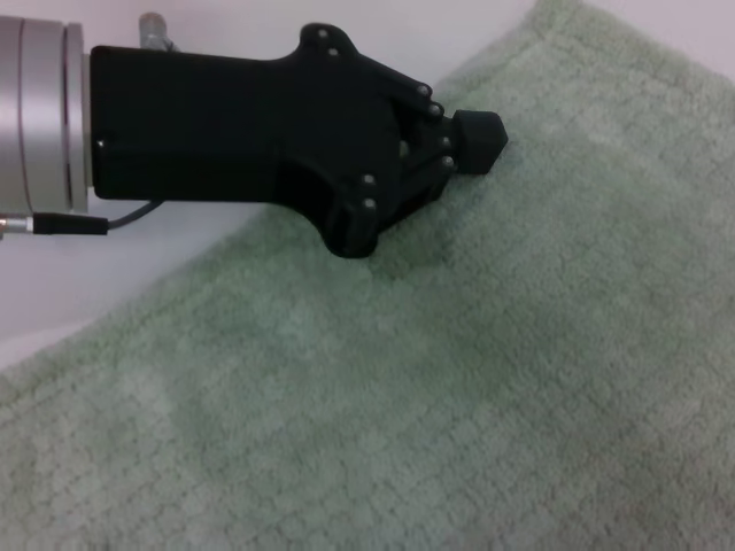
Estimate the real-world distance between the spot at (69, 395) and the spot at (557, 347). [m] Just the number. 0.169
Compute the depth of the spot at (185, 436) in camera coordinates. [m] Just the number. 0.232
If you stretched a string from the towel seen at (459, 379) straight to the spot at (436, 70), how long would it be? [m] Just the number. 0.142
